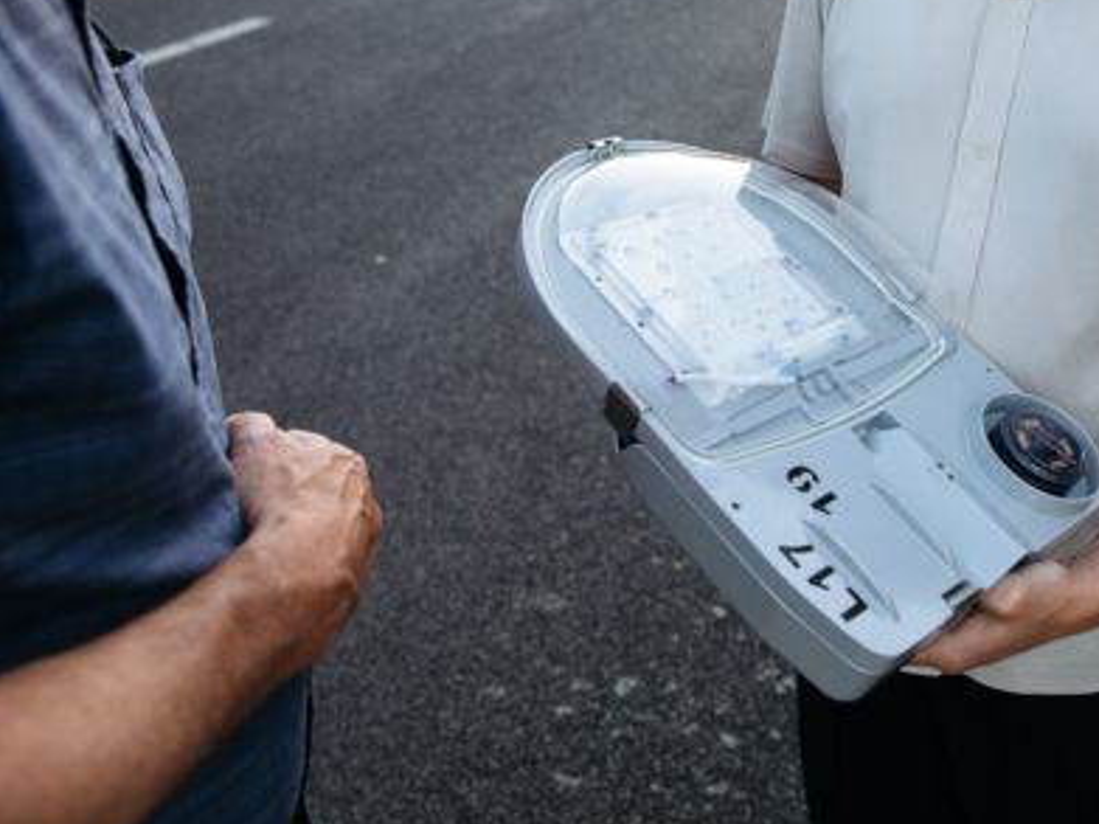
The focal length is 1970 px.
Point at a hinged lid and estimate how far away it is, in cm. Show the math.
Location: (718, 293)
Edges: (527, 203), (914, 378)
Size in the image = √((914 - 527)² + (378 - 203)²) = 425 px
True size ≈ 33.1 cm
Distance = focal length · true size / size in the image = 1970 · 33.1 / 425 = 153.4 cm
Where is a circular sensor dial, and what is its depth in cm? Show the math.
Location: (1038, 448)
Edges: (996, 412), (1077, 482)
Size in the image = √((1077 - 996)² + (482 - 412)²) = 107 px
True size ≈ 8.0 cm
Distance = focal length · true size / size in the image = 1970 · 8.0 / 107 = 147.3 cm
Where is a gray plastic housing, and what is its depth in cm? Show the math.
Location: (788, 400)
Edges: (569, 158), (968, 603)
Size in the image = √((968 - 569)² + (603 - 158)²) = 598 px
True size ≈ 44.3 cm
Distance = focal length · true size / size in the image = 1970 · 44.3 / 598 = 145.9 cm
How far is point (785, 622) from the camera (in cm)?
136.9
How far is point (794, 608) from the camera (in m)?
1.358
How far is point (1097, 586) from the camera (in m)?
1.482
